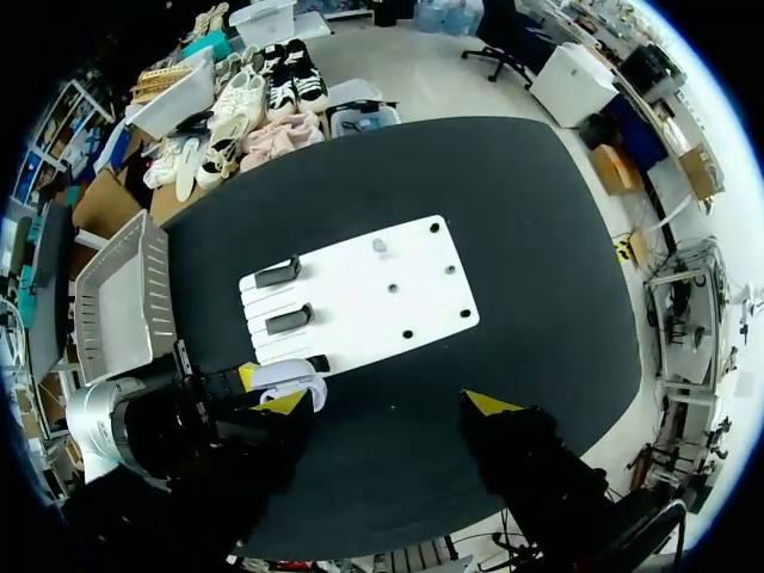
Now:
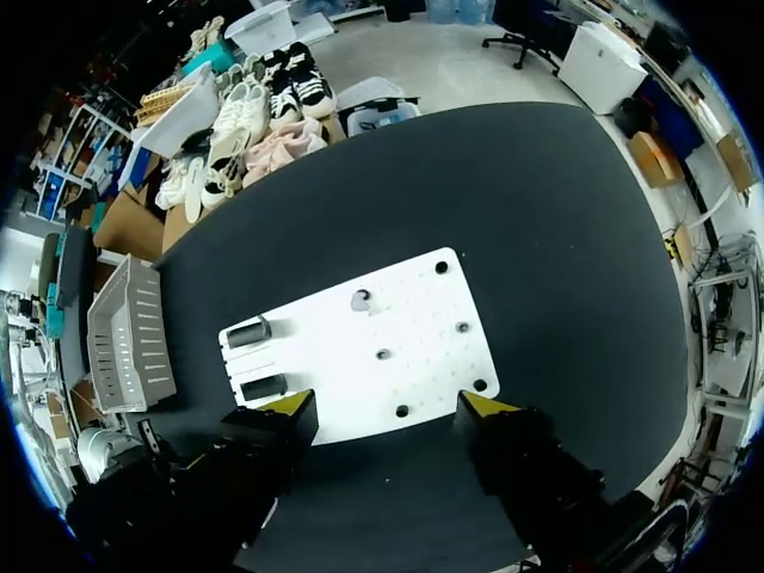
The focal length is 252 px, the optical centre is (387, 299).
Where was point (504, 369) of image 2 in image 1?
[484, 309]
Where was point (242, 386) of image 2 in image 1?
[267, 320]
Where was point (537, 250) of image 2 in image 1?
[502, 222]
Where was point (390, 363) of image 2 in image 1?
[398, 295]
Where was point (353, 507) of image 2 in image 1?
[363, 443]
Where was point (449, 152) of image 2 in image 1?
[438, 149]
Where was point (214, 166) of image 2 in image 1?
[215, 146]
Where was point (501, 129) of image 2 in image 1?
[478, 136]
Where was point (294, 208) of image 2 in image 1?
[315, 179]
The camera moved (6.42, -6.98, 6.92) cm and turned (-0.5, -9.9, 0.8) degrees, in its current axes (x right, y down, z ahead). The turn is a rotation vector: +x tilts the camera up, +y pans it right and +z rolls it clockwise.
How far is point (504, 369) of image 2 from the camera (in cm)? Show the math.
Match in image 1: (484, 309)
Lens distortion: too large to triangulate
Estimated depth ≈ 23.2 cm
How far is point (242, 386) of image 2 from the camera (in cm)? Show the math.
Match in image 1: (267, 320)
Lens distortion: too large to triangulate
Estimated depth ≈ 23.1 cm
